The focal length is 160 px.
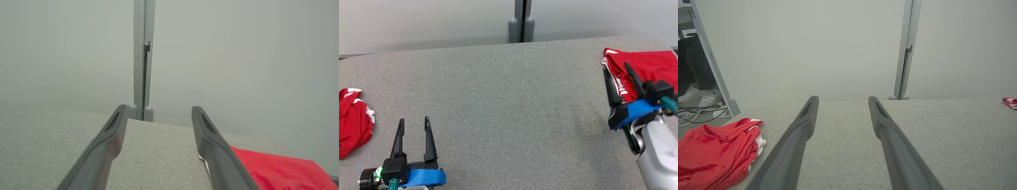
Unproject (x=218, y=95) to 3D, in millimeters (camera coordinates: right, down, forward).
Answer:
(180, 1, 608)

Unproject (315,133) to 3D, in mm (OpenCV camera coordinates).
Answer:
(564, 151, 628)

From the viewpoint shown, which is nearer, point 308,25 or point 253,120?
point 308,25

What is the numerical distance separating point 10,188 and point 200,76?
54.5 cm

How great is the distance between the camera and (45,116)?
0.35 m

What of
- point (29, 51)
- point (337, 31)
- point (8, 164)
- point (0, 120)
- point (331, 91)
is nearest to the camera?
point (8, 164)

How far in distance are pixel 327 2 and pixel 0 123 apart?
863mm

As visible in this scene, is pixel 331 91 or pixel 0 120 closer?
pixel 0 120

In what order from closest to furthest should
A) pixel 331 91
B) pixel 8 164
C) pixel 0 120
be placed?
pixel 8 164
pixel 0 120
pixel 331 91

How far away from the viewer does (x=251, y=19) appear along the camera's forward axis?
490 millimetres

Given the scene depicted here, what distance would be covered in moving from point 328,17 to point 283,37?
4.88 inches

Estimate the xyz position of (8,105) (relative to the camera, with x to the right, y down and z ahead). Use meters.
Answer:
(-0.418, 0.025, 0.384)

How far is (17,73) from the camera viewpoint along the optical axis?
2.182 ft

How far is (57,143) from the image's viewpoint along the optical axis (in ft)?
0.91

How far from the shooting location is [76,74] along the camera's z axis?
2.073ft

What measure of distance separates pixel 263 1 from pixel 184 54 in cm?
26.5

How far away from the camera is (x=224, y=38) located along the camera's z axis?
522 mm

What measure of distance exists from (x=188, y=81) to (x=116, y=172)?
42.4 centimetres

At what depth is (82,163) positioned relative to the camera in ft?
0.20

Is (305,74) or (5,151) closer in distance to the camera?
(5,151)

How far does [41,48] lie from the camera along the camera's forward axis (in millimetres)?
600

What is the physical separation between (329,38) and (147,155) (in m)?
0.62

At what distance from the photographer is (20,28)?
57.4 cm
